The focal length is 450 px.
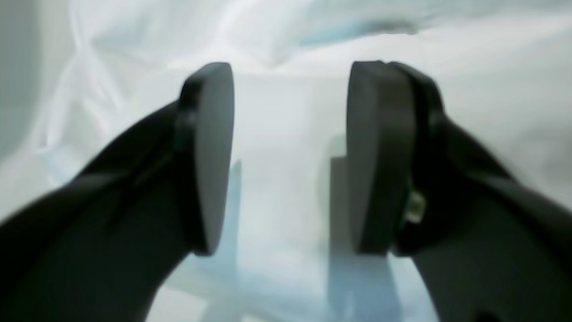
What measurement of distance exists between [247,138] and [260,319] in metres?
0.080

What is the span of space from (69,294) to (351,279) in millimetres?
137

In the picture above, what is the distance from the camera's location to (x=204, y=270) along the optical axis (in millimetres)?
207

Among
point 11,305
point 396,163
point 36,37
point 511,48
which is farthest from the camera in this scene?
point 36,37

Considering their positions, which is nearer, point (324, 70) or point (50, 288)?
point (50, 288)

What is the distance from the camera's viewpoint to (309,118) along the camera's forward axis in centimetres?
21.0

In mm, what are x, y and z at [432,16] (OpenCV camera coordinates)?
(66, -65, 194)

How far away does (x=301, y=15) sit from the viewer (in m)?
0.211

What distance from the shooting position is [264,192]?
207 mm

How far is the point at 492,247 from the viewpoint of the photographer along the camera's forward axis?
73mm

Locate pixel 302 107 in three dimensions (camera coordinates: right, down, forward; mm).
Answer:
(8, -26, 212)

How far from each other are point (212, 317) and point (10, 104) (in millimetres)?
168

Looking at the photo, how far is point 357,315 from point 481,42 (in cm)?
12.7

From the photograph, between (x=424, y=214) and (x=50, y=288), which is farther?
(x=424, y=214)

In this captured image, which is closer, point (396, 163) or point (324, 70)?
point (396, 163)

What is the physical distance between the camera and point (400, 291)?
182 millimetres

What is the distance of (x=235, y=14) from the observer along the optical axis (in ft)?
0.735

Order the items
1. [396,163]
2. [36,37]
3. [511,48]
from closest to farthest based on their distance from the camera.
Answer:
[396,163]
[511,48]
[36,37]

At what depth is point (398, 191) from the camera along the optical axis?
0.089 metres

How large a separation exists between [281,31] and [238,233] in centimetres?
9.8

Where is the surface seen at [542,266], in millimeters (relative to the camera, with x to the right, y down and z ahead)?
(35, 14, 62)

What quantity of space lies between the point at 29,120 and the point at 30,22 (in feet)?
0.215

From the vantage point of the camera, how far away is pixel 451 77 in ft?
0.615
